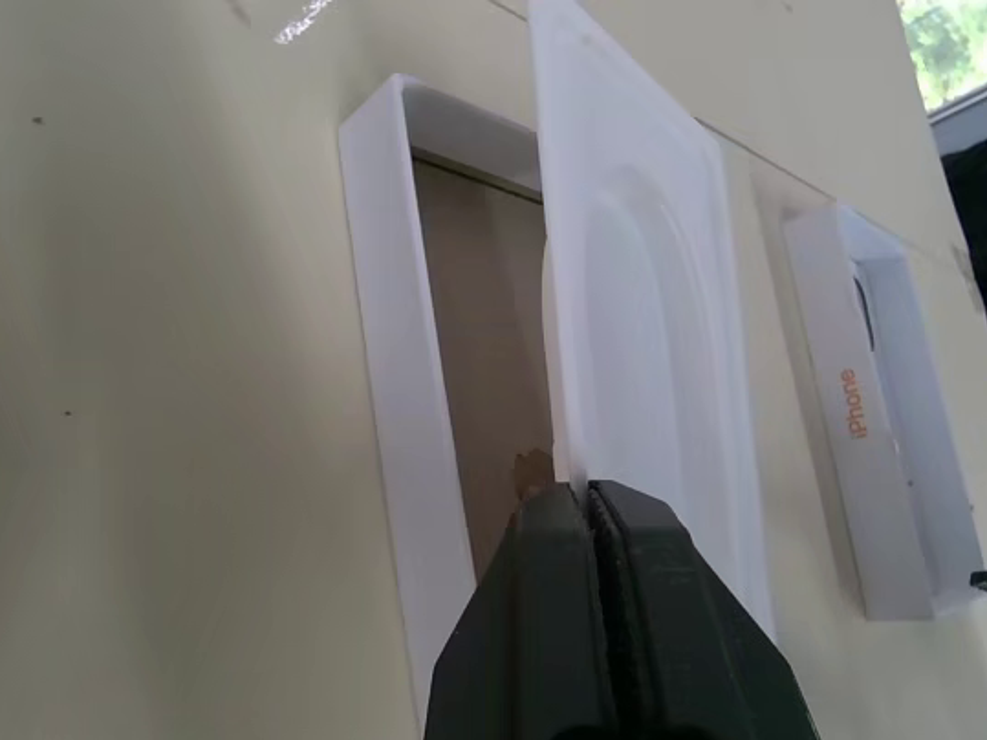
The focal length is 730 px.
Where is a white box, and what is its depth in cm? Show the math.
Location: (903, 489)
Endpoints: (842, 208), (931, 616)
Size in the image = sqrt((931 - 842)^2 + (616 - 208)^2) = 418 px
Physical size ≈ 17.9 cm
Distance from the camera = focal length * physical size / size in the image = 730 * 17.9 / 418 = 31.3 cm
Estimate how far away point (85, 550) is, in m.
0.10
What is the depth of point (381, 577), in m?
0.13
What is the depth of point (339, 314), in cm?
14.0
